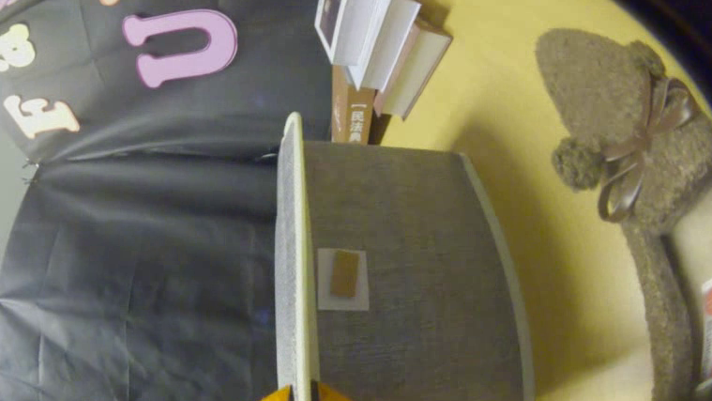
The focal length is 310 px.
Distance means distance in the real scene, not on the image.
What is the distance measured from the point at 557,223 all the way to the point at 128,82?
1070 mm

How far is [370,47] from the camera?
335 mm

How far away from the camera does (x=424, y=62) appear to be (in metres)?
0.325

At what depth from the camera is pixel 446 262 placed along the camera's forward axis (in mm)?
189

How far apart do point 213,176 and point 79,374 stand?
3.011 feet

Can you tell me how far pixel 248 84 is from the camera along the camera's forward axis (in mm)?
817

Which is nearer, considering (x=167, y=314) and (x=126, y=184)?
(x=167, y=314)

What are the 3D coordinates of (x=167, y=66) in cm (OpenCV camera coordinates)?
(-50.3, -48.9, 69.5)

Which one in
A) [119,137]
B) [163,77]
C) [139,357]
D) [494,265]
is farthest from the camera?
[119,137]

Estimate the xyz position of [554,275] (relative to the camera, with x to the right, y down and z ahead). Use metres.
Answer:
(0.144, 0.050, 0.181)

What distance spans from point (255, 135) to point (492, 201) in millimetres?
909

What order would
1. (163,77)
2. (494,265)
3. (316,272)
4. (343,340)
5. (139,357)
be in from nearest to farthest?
(343,340), (316,272), (494,265), (139,357), (163,77)

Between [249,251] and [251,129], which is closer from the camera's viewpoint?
[249,251]

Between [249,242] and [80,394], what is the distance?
0.868m

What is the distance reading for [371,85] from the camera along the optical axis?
1.247 feet

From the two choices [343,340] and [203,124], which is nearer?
[343,340]

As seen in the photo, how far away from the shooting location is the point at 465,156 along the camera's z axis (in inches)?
11.09

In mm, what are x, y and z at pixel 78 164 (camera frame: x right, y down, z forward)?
(-1103, -259, 885)

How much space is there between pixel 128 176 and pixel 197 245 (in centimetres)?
44.2

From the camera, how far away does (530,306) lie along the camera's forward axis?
195 millimetres

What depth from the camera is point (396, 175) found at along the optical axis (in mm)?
228

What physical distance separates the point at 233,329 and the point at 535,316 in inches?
30.68

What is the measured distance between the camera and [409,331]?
0.151 metres
